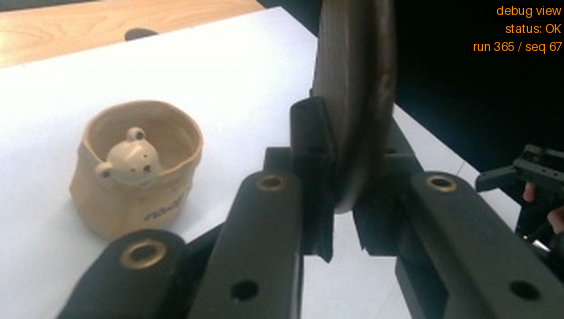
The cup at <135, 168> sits 22 cm from the camera.
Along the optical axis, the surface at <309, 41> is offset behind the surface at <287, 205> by 51 cm.
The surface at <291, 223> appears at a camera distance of 7 cm.
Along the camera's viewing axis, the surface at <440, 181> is 8 cm out.
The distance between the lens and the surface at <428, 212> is 7 cm.
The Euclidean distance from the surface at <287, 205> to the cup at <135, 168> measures 17 cm.
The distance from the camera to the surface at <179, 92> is 41 cm.
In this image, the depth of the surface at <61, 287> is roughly 25 cm.
